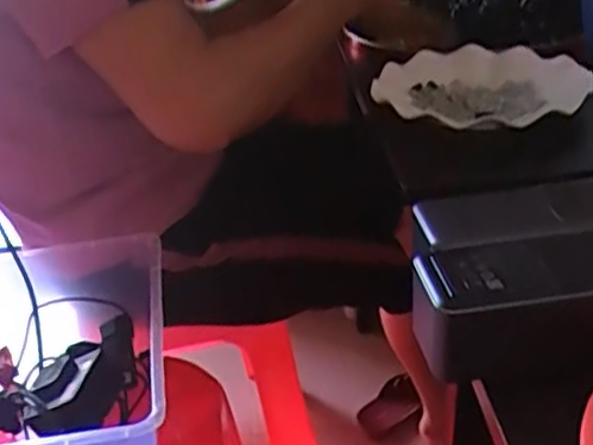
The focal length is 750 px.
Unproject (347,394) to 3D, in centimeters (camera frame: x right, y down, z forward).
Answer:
(10.8, 36.5, 160.2)

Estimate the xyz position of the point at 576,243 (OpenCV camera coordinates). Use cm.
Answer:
(15.0, 1.1, 40.7)

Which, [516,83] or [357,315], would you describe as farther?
[357,315]

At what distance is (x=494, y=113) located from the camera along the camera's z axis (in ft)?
2.101

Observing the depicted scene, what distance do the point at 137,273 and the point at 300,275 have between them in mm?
227

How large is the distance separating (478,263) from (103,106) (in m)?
0.505

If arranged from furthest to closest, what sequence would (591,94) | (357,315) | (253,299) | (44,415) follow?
(357,315) → (253,299) → (44,415) → (591,94)

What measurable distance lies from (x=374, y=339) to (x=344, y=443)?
0.285 m

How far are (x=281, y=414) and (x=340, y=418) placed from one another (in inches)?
13.14

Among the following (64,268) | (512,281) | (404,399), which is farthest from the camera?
(404,399)

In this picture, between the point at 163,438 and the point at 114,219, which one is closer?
the point at 163,438

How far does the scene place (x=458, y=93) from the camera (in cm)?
70.3

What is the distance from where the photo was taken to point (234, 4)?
94.4 centimetres

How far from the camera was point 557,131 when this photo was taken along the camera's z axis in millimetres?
619

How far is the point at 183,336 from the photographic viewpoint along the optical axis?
944 mm

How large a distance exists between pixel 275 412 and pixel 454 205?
68.3 cm

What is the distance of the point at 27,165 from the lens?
0.826m

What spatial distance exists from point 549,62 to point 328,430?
85.0 centimetres

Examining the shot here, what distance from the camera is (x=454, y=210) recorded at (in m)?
0.435

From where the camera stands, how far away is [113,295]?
32.62 inches

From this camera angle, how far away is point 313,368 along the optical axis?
1.608 meters

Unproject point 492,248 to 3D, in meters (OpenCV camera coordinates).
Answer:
(0.103, 0.013, 0.399)

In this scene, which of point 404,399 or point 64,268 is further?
point 404,399
